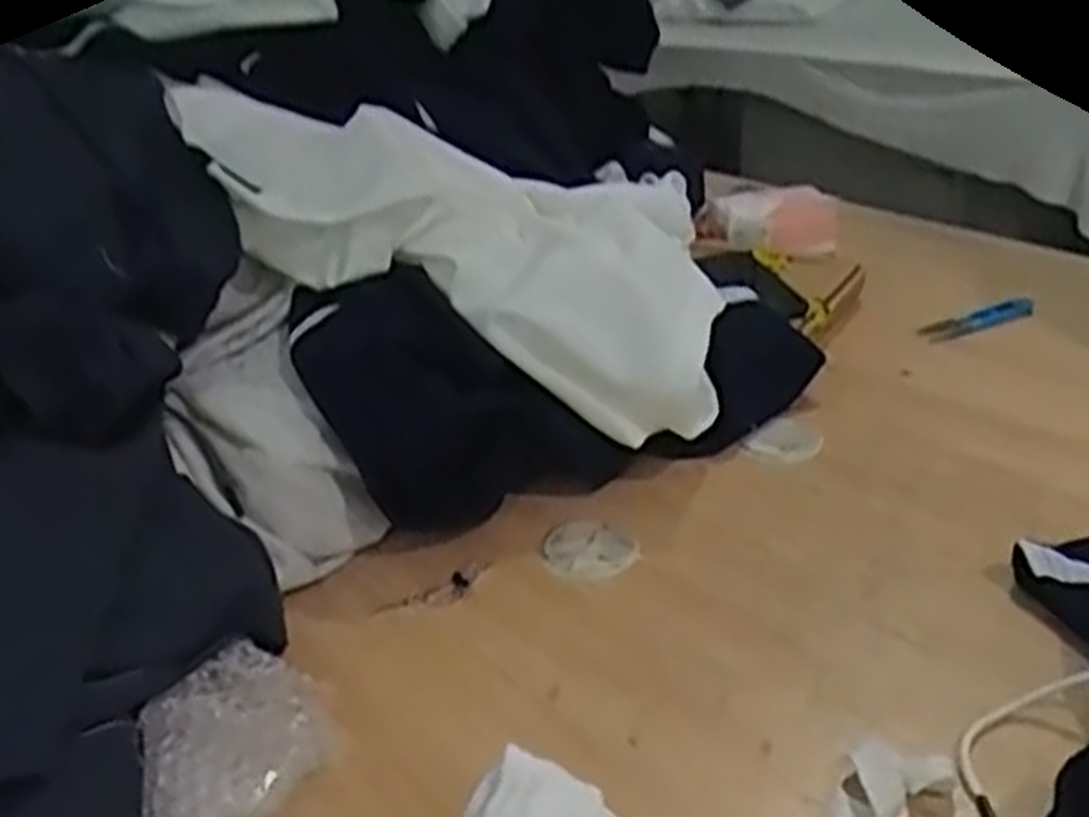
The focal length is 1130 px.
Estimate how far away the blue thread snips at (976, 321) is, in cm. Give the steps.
Opposite edges: (921, 336), (1033, 301)
Real size ~ 10.4 cm
Size in pixels = sqrt((1033 - 921)**2 + (336 - 301)**2) = 117 px
Distance from the camera = focal length * real size / size in pixels = 1130 * 10.4 / 117 = 100.4 cm
